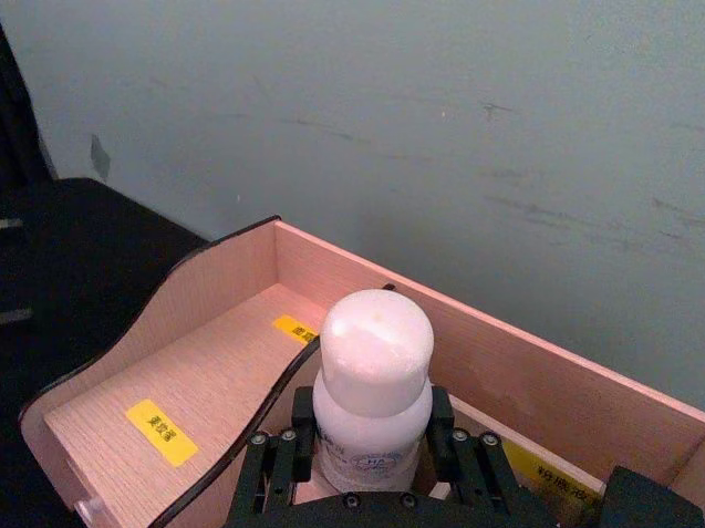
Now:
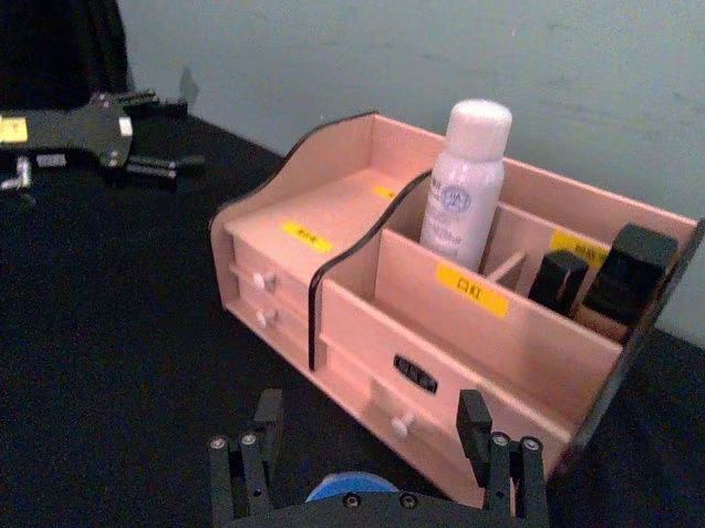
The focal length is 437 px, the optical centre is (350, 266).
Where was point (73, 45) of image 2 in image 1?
out of view
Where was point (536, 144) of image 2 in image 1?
[484, 247]
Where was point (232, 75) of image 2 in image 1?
[142, 147]
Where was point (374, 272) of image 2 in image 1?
hidden
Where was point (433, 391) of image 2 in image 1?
out of view
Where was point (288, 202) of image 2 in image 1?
[152, 359]
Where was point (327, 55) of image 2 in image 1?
[235, 130]
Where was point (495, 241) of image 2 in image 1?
hidden
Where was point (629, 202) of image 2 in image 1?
[609, 376]
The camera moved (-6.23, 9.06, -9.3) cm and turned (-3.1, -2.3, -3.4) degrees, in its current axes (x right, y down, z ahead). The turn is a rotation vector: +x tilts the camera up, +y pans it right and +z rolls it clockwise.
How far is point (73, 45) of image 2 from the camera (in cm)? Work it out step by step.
In image 1: out of view, so can't triangulate
Estimated depth ≈ 80.9 cm
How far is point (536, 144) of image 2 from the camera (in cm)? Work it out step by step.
In image 1: (484, 247)
Lens distortion: small
With the camera's turn undone = (484, 247) rotated by (3.1, 2.3, 3.4) degrees = (506, 231)
Parallax in y = 231 − 144 = 87 px
Pixels from centre = 231 − 266 = -35 px
Depth = (focal length × move down − pixels from centre × move ahead) / parallax = (437 × 9.06 − (-35) × (-9.3)) / 87 = (3959.22 − 325.5) / 87 = 3633.72 / 87 = 41.8 cm
